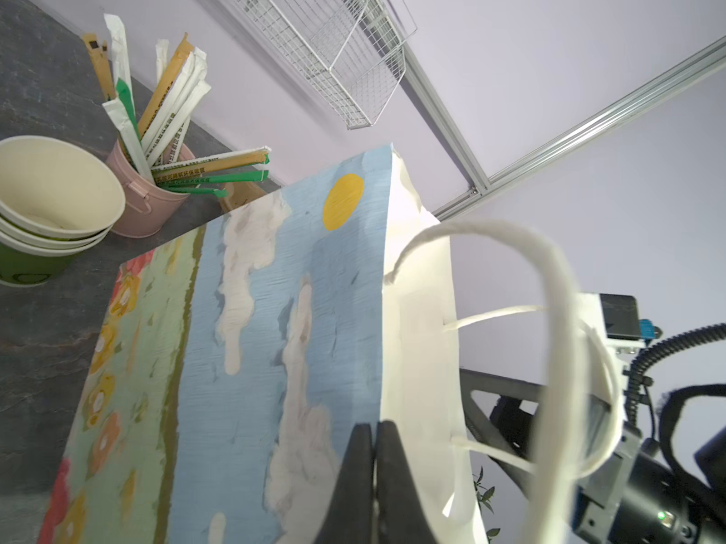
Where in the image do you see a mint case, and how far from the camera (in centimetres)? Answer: Not visible.
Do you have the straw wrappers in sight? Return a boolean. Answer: True
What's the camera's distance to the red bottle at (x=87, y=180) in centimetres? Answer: No red bottle in view.
